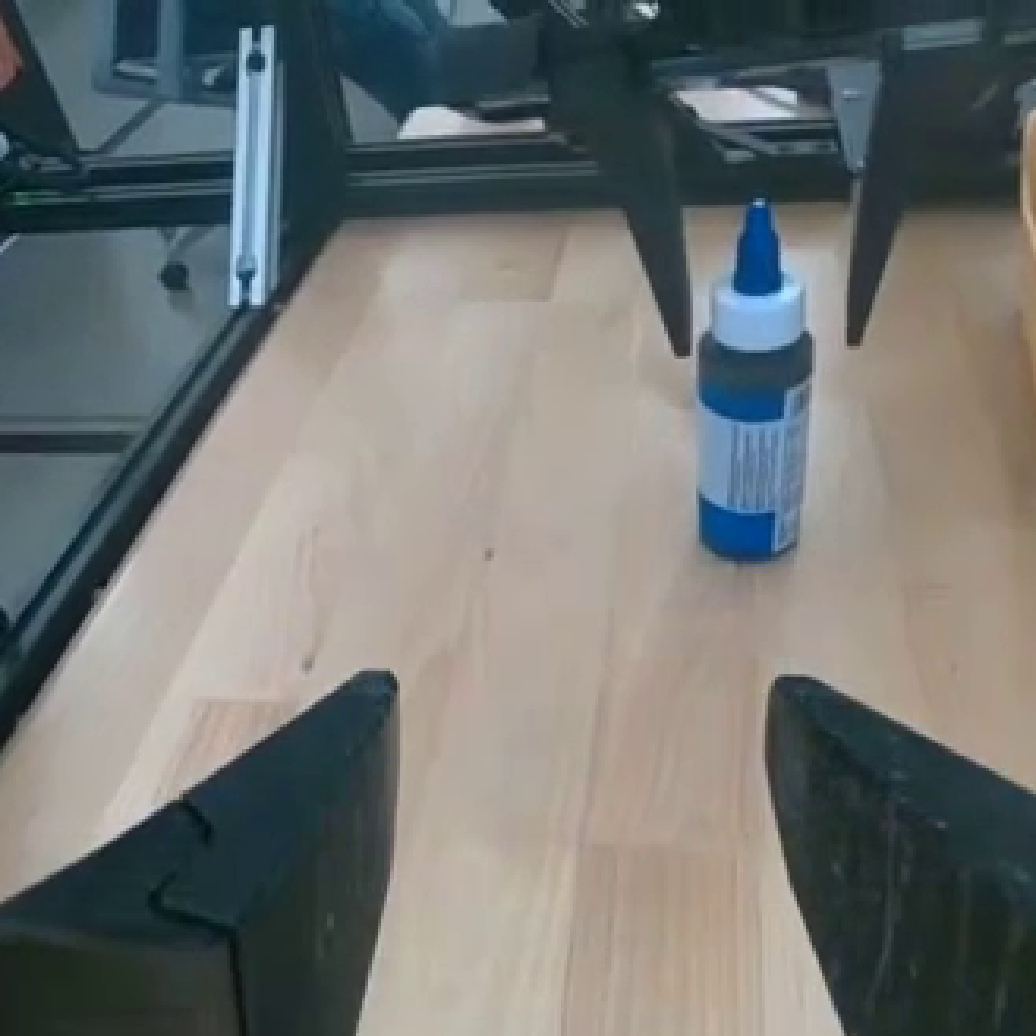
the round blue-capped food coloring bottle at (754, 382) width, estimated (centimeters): 3.4
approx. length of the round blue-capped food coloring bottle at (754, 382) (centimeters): 11.3
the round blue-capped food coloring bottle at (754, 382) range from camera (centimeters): 30.4
